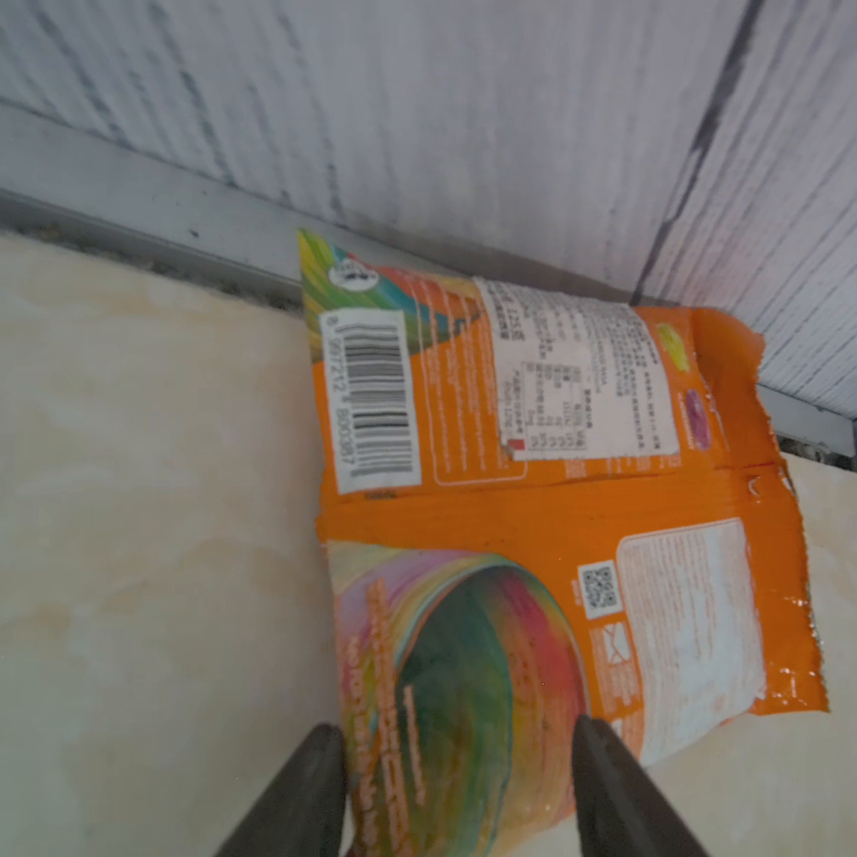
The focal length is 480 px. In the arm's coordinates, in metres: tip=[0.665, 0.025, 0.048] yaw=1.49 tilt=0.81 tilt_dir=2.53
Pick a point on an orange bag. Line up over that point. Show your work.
Orange bag: pixel (529, 505)
Going straight down, the gripper lands at: (465, 731)
Error right in the picture: about 0.014 m
Error up in the picture: about 0.042 m
Picture right, in the arm's axes = (cos(yaw), sin(yaw)) = (cos(1.49), sin(1.49)) = (0.081, 0.997)
Picture up, in the arm's axes = (-sin(yaw), cos(yaw)) = (-0.997, 0.081)
Move = error right * picture right + error up * picture up = 0.014 * (0.081, 0.997) + 0.042 * (-0.997, 0.081) = (-0.041, 0.017) m
Goal = tip + move = (0.665, 0.025) + (-0.041, 0.017) = (0.624, 0.042) m
Length of the move = sqrt((-0.041)^2 + 0.017^2) = 0.044 m
Already lined up (within 0.02 m)? 0.044 >= 0.02, so no
